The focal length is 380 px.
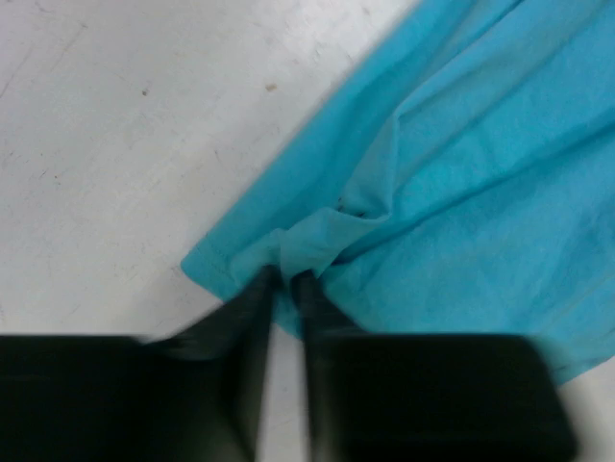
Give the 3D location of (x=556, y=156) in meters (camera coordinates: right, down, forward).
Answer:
(0.093, -0.028, 0.136)

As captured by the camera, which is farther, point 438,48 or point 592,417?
point 592,417

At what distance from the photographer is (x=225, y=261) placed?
0.158 meters

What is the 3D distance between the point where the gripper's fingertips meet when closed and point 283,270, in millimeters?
4

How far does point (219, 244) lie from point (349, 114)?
0.073m

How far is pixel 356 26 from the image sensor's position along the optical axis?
12.8cm

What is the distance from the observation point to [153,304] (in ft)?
0.589

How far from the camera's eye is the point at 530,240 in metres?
0.133

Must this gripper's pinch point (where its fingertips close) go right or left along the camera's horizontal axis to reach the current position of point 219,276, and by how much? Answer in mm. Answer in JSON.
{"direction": "left", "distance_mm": 29}

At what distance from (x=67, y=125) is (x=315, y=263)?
112 mm

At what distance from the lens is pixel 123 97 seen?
0.466 ft

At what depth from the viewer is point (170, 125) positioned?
0.145m

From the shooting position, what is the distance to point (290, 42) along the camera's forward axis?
13.2 cm

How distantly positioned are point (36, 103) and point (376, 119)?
5.14 inches

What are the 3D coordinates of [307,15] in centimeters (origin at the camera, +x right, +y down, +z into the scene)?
(0.2, -7.5, 12.8)

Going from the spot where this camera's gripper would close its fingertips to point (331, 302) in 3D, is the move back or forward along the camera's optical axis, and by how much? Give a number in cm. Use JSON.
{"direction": "back", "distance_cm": 4.4}

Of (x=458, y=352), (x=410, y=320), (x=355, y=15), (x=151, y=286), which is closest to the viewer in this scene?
(x=458, y=352)

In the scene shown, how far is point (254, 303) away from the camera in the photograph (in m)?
0.104

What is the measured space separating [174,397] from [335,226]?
0.094 m

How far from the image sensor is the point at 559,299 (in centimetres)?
13.8

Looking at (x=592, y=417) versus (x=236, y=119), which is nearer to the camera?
(x=236, y=119)

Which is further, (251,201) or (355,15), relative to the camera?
(251,201)

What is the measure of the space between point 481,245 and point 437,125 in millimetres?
46

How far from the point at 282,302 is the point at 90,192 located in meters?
0.094

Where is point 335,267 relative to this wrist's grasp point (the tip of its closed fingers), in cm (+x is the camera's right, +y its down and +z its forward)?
(2.0, -0.4, 0.2)

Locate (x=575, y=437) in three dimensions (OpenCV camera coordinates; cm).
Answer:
(2.2, 1.6, 2.9)

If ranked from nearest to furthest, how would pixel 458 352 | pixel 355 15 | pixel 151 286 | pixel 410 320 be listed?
pixel 458 352 → pixel 355 15 → pixel 410 320 → pixel 151 286
